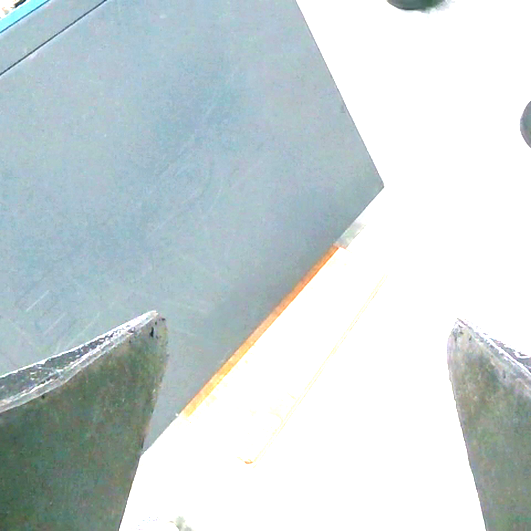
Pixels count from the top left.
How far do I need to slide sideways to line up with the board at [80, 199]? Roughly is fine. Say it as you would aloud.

Left sixteen centimetres.

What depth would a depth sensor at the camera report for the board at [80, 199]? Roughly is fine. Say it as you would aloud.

Thirty-two centimetres.

